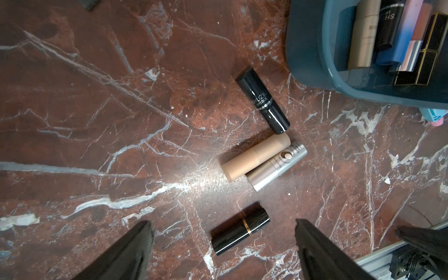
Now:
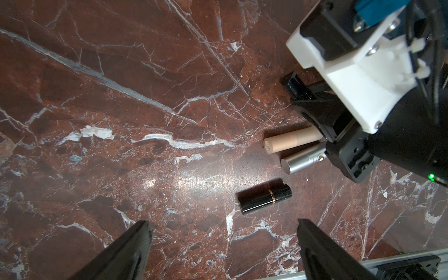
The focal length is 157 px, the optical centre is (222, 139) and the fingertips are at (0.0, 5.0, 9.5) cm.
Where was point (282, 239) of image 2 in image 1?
[275, 259]
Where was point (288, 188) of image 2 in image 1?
[265, 213]
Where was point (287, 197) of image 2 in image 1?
[266, 222]
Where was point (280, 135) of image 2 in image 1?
[235, 157]
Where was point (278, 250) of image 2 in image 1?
[273, 270]
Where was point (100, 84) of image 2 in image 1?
out of view
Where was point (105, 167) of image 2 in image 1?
[42, 252]
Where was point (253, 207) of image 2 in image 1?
[229, 243]
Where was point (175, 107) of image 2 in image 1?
[101, 166]
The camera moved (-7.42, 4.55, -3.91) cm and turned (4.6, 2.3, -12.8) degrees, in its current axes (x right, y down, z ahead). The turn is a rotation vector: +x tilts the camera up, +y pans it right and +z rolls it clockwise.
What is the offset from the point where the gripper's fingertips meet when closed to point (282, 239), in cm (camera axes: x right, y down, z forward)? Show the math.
Same point in image 1: (275, 259)
Lens distortion: small
Without the rotation = (275, 259) rotated by (-4.6, -2.3, 12.8) degrees = (241, 288)
Disparity in y = 288 − 239 = 49 px
Pixels from centre = 288 − 139 = 149 px
Depth = (focal length × move down − pixels from centre × move ahead) / disparity = (157 × 4.55 − 149 × (-3.91)) / 49 = (714.35 − (-582.59)) / 49 = 1296.94 / 49 = 26.5 cm
Right of the camera ≈ 10.1 cm
Down from the camera ≈ 15.9 cm
Offset = (right, down, depth) − fingertips = (10.1, 15.9, 26.5) − (0.0, 5.0, 9.5) = (10.1, 10.9, 17.0) cm
Between the fingers? no
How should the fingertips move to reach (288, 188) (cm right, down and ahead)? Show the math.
Same point in image 1: (265, 213)
Lens distortion: small
Without the rotation = (265, 213) rotated by (-4.6, -2.3, 12.8) degrees = (241, 236)
Disparity in y = 236 − 188 = 48 px
Pixels from centre = 236 − 139 = 97 px
Depth = (focal length × move down − pixels from centre × move ahead) / disparity = (157 × 4.55 − 97 × (-3.91)) / 48 = (714.35 − (-379.27)) / 48 = 1093.62 / 48 = 22.8 cm
Right of the camera ≈ 9.5 cm
Down from the camera ≈ 6.7 cm
Offset = (right, down, depth) − fingertips = (9.5, 6.7, 22.8) − (0.0, 5.0, 9.5) = (9.5, 1.7, 13.3) cm
Between the fingers? no
